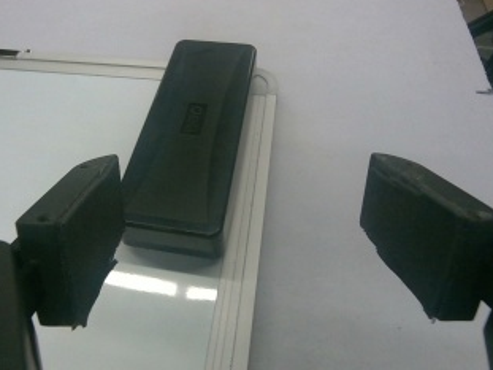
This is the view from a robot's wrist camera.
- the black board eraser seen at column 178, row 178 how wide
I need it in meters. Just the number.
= 0.049
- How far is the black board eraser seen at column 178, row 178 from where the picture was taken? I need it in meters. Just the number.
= 0.157
